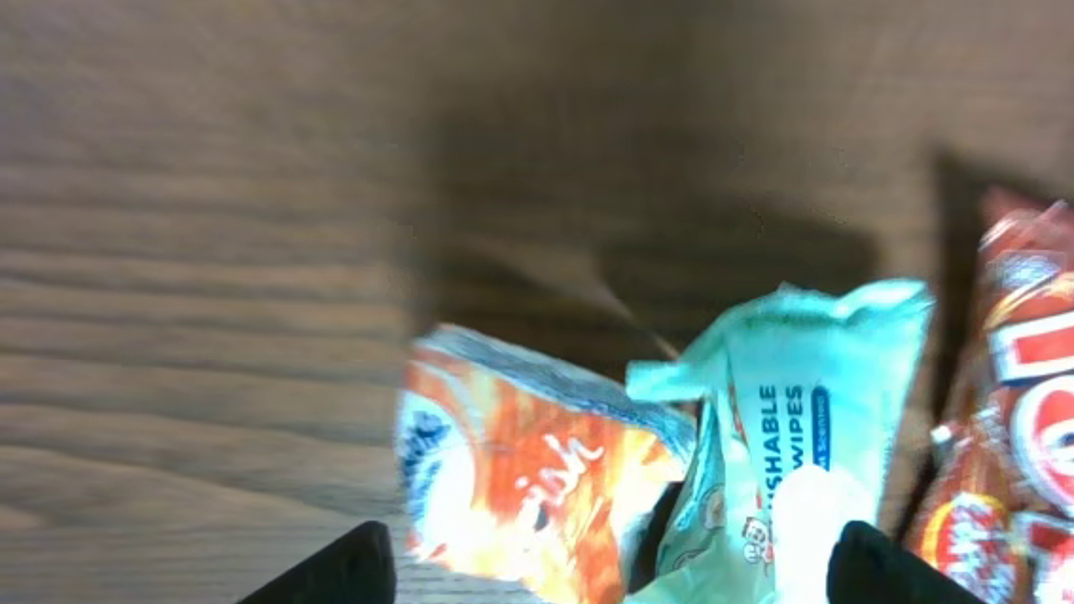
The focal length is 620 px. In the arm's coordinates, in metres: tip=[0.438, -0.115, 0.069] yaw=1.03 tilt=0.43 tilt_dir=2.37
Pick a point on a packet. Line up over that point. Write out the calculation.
Packet: pixel (540, 461)
Spot straight below the gripper: (588, 486)
Gap right in the image ≈ -0.011 m
Gap up in the image ≈ 0.006 m
Image right, in the arm's axes = (cos(yaw), sin(yaw)) = (cos(1.03), sin(1.03)) = (0.515, 0.857)
Image up, in the arm's axes = (-sin(yaw), cos(yaw)) = (-0.857, 0.515)
Move = gap right * image right + gap up * image up = -0.011 * (0.515, 0.857) + 0.006 * (-0.857, 0.515) = (-0.011, -0.006) m
Goal = tip + move = (0.438, -0.115) + (-0.011, -0.006) = (0.427, -0.121) m
Length of the move = sqrt((-0.011)^2 + (-0.006)^2) = 0.013 m
Lined up already (within 0.02 m)? 0.013 < 0.02, so yes
